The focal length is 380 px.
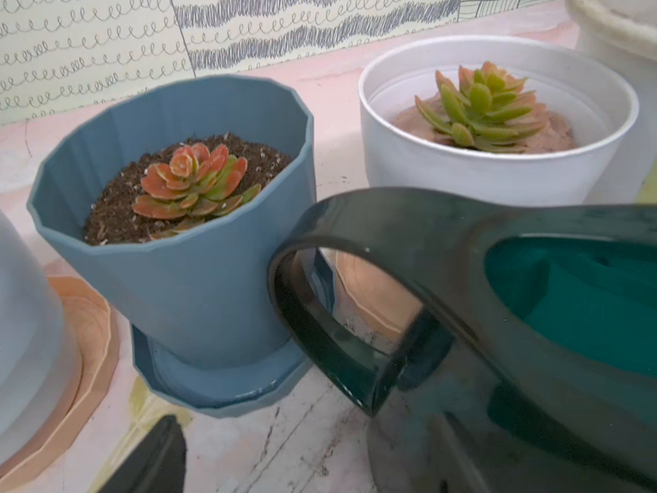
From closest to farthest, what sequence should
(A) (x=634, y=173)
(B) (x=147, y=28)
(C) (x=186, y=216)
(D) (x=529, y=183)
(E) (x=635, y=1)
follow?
(D) (x=529, y=183) → (C) (x=186, y=216) → (A) (x=634, y=173) → (E) (x=635, y=1) → (B) (x=147, y=28)

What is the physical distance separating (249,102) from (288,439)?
7.21 inches

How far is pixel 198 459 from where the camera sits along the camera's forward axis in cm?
21.1

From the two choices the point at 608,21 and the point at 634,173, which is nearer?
the point at 608,21

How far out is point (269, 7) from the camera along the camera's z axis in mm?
508

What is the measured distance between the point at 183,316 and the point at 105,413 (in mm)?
111

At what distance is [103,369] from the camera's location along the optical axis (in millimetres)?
233

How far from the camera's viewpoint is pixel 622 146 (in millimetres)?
209

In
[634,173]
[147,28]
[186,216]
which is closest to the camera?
[186,216]

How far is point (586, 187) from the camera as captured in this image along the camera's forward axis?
0.18 m

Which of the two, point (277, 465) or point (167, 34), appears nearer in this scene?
point (277, 465)

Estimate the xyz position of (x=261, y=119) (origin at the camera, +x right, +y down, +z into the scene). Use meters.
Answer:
(-0.042, -0.074, 0.231)

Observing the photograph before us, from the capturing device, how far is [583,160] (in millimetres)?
162

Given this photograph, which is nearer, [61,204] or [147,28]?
[61,204]

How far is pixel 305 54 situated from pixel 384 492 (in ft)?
1.77

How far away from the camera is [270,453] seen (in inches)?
8.28

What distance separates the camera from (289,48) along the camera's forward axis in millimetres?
554

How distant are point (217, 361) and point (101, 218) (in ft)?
0.32

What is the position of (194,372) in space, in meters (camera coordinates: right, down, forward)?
(-0.079, 0.068, 0.224)

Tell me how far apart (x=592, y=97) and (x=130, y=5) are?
52.2 centimetres

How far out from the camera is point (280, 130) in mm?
225

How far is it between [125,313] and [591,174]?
0.718ft

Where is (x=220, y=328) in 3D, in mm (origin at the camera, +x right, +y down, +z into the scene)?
(-53, 36, 186)
